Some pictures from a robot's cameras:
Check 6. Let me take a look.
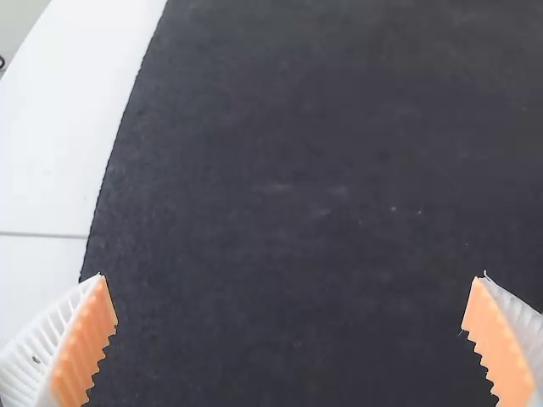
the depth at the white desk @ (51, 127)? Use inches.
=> 20.1 in
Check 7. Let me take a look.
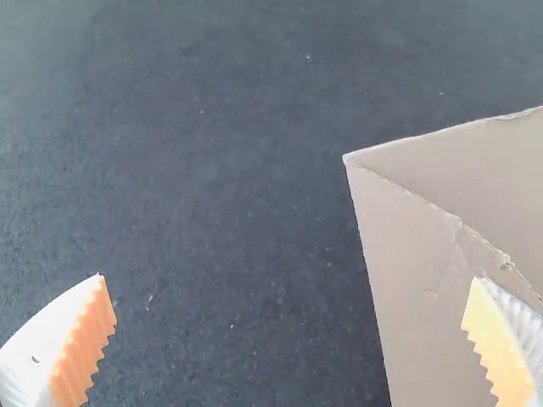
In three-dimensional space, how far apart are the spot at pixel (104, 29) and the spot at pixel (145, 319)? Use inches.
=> 11.6 in
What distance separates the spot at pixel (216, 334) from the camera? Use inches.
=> 11.1 in
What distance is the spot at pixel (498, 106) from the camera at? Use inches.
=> 15.0 in
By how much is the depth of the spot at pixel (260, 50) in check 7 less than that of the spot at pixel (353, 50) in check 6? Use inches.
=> 6.8 in
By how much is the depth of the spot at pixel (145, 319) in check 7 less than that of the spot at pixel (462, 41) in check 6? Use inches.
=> 12.2 in
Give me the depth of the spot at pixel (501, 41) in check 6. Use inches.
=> 23.7 in
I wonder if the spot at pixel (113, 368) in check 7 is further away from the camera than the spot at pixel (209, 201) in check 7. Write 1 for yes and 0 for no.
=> 0
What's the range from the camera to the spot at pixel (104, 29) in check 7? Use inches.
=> 15.7 in
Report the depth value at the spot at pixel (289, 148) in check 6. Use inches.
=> 18.5 in
